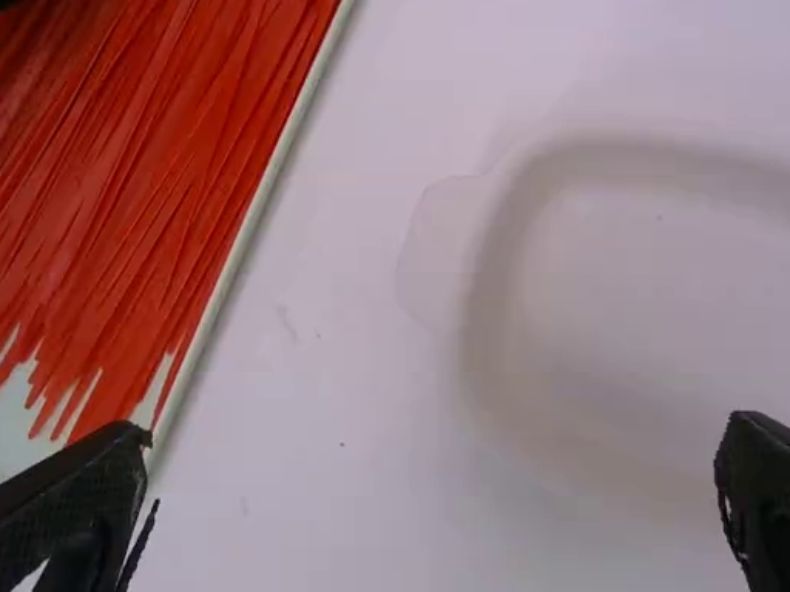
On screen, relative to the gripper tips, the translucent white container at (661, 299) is higher.
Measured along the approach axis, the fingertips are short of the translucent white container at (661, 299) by 14.5 centimetres.
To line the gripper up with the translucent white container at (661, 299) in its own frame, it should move 9.5 centimetres right and 6.5 centimetres down.
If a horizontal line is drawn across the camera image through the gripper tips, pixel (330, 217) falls above it.
